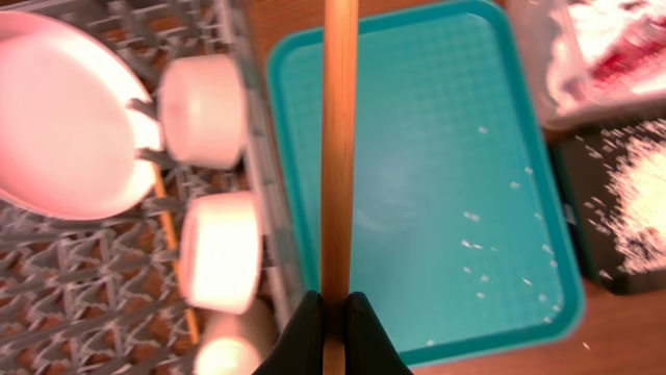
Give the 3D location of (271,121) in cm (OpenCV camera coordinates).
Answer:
(-7.6, -8.1, 40.8)

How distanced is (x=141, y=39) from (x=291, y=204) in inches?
10.46

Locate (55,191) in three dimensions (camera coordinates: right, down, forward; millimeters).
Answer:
(-235, 2, 282)

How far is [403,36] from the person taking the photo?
0.422 metres

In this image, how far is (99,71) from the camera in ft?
1.118

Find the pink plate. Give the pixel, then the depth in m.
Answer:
(62, 124), 0.303 m

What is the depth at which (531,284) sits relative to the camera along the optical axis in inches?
15.28

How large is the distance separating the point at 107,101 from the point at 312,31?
0.241 meters

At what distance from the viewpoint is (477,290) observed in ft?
1.278

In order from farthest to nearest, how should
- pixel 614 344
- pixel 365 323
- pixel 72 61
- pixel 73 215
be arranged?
pixel 614 344
pixel 72 61
pixel 73 215
pixel 365 323

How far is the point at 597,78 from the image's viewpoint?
377mm

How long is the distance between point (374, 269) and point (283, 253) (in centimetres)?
12.0

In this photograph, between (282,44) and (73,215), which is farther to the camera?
(282,44)

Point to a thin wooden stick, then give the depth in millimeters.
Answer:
[171, 250], 361 millimeters

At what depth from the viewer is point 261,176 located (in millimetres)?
322

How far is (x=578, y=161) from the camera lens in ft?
1.310

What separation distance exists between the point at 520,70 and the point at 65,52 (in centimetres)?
48.2

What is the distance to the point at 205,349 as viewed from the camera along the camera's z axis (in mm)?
293

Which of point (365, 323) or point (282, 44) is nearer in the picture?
point (365, 323)
